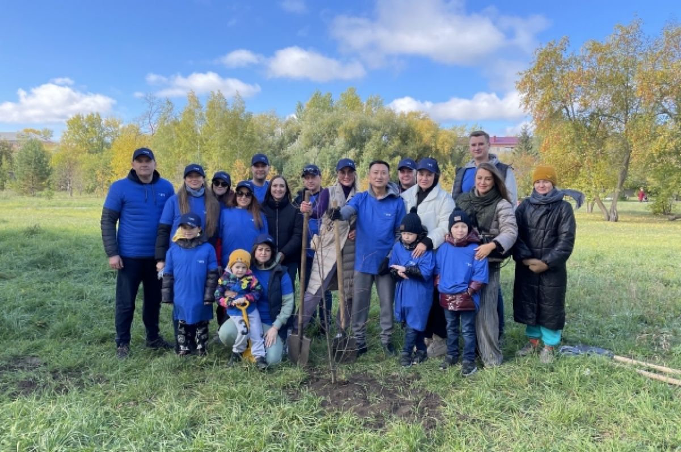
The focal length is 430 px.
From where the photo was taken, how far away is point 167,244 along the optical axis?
443cm

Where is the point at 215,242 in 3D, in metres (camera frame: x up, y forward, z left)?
(-0.18, 4.64, 1.35)

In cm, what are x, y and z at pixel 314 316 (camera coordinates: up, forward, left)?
(-113, 533, 33)

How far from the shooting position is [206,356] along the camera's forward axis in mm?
4359

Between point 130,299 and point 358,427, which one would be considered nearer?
point 358,427

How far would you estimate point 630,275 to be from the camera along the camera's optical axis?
813cm

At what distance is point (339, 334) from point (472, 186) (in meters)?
2.14

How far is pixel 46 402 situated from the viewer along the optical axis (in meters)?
3.36

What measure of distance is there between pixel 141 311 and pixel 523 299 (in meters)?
5.05

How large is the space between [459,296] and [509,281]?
4280 millimetres

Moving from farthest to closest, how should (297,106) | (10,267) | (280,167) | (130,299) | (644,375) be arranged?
(297,106), (280,167), (10,267), (130,299), (644,375)

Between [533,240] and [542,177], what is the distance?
62cm

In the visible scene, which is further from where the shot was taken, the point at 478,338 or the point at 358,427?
the point at 478,338

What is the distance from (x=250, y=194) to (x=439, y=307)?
231cm

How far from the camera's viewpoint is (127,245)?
4.47 m

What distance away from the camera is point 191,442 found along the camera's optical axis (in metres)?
2.92

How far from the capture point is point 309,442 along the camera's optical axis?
295 cm

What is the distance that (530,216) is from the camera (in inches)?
167

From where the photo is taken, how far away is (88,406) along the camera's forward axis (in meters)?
3.27

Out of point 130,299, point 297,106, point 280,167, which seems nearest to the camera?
point 130,299

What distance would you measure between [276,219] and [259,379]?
1748 millimetres

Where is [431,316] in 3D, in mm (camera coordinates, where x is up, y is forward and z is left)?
(-949, 4484, -952)
